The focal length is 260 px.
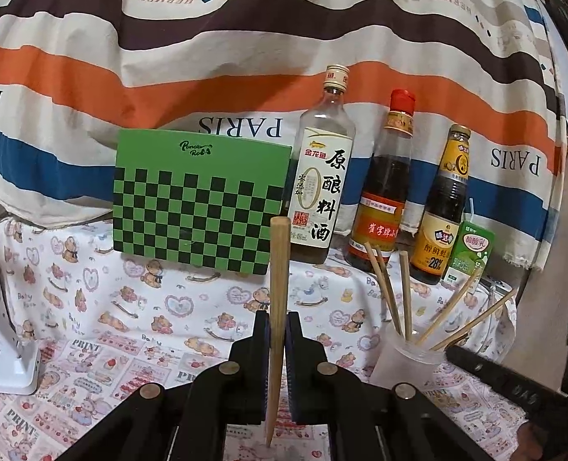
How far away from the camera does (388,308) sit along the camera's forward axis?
31.6 cm

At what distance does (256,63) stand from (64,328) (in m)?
0.48

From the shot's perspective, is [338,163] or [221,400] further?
[338,163]

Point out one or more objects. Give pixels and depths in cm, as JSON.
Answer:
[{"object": "green checkered box", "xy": [200, 199], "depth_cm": 23.0}, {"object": "green carton", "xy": [470, 253], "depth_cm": 33.5}]

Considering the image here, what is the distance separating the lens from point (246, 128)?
0.35m

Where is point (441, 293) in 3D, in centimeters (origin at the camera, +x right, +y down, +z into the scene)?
(23.6, 8.8, 32.0)

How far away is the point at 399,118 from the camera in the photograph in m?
0.29

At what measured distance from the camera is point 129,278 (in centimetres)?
26.5

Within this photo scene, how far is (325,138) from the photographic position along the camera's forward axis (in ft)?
0.91

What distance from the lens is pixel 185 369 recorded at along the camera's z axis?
0.27 meters

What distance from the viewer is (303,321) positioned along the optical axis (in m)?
0.31

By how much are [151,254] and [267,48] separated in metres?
0.29

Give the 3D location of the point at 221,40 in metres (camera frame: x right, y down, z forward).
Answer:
(-0.070, -0.227, 0.235)

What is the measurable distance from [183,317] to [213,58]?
1.044ft

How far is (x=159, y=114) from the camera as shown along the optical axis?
27.1 cm

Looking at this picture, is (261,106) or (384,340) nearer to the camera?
(384,340)

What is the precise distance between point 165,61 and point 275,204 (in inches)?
9.06

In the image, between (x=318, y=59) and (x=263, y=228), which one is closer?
(x=263, y=228)
